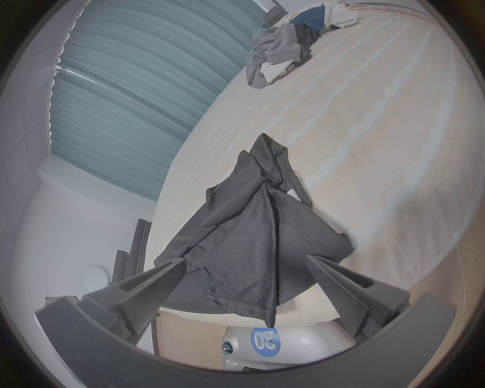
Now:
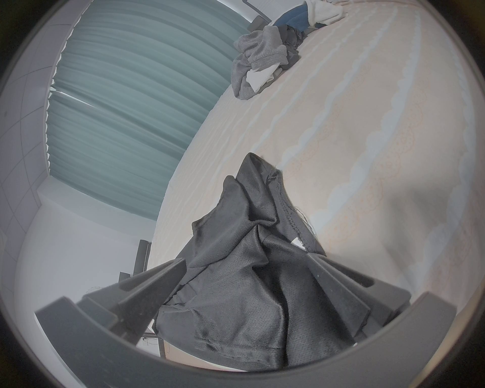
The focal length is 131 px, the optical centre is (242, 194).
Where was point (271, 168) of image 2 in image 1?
[279, 146]
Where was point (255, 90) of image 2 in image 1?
[268, 81]
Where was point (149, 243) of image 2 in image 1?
[148, 222]
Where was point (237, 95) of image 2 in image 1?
[250, 83]
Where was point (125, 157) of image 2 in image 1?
[129, 136]
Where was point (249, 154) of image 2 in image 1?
[262, 134]
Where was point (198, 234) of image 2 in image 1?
[211, 200]
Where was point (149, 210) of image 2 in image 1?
[149, 190]
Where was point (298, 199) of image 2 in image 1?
[298, 167]
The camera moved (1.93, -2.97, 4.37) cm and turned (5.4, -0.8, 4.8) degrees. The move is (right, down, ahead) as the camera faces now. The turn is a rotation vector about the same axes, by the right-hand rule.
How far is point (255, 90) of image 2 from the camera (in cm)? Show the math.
In image 1: (268, 81)
Lens distortion: too large to triangulate
Estimated depth ≈ 28.5 cm
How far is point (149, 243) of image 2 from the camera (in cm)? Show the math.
In image 1: (148, 222)
Lens distortion: too large to triangulate
Estimated depth ≈ 195.6 cm
